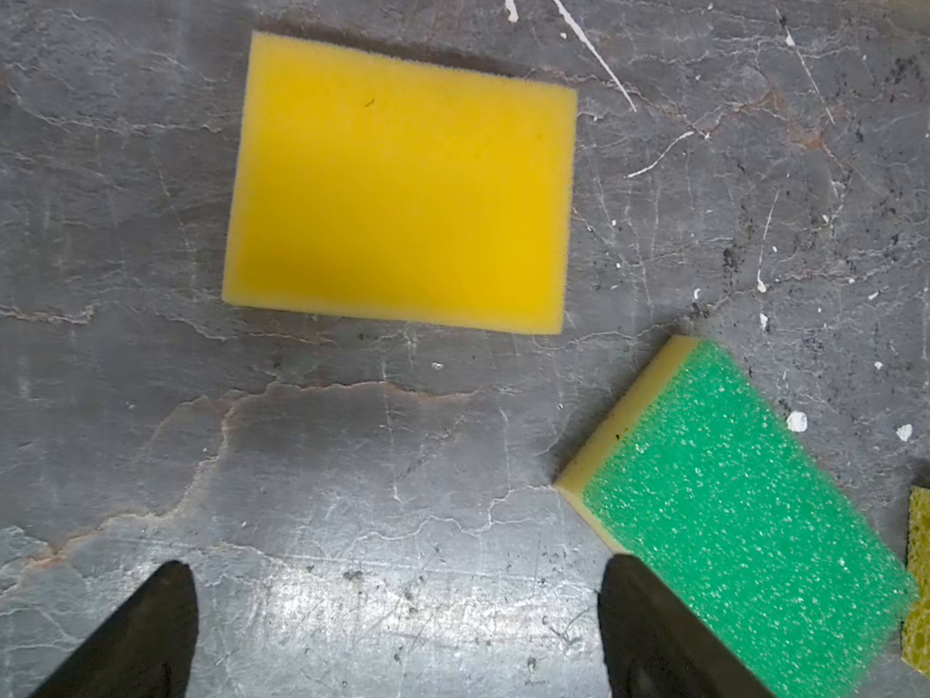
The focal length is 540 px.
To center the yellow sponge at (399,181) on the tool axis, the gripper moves 0.2 cm to the right and 4.5 cm up.
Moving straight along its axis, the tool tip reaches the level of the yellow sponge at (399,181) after 8.9 cm.
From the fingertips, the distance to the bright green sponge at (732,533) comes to 14.0 cm.
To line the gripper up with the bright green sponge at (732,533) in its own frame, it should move 11.1 cm to the right and 5.8 cm down.
